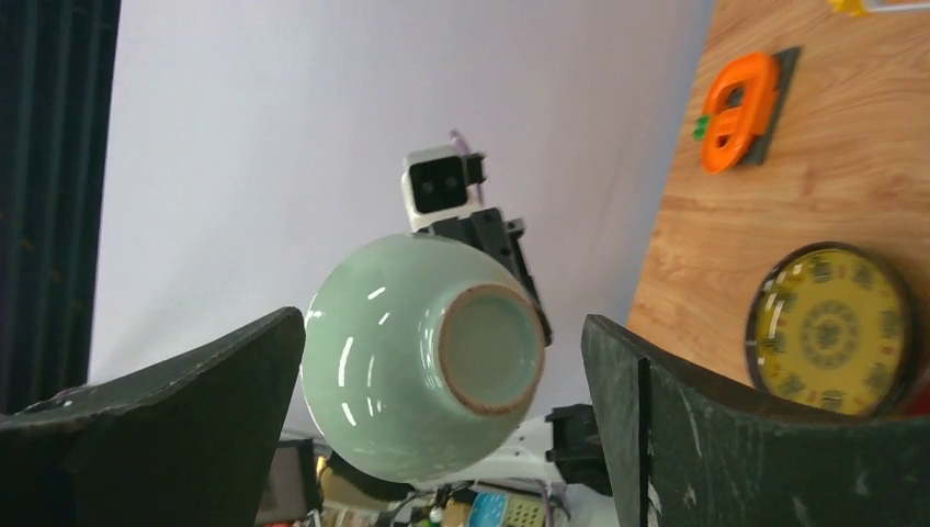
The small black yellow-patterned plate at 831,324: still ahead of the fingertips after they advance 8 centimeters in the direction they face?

Yes

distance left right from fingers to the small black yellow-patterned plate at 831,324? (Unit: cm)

Looks like 30.1 centimeters right.

